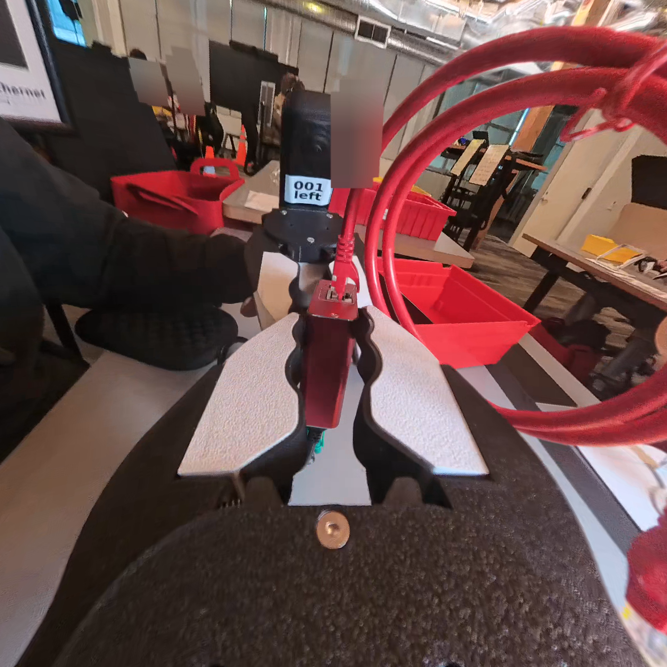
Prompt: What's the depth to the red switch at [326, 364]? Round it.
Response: about 13 cm

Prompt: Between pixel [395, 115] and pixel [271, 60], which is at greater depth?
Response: pixel [271, 60]

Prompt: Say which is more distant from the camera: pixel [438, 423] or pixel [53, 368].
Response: pixel [53, 368]

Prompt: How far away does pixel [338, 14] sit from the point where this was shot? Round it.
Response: about 480 cm

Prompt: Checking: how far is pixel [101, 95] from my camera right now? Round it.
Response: about 80 cm

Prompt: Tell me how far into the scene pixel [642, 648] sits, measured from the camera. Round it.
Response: about 22 cm

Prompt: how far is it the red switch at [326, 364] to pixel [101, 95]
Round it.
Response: about 117 cm

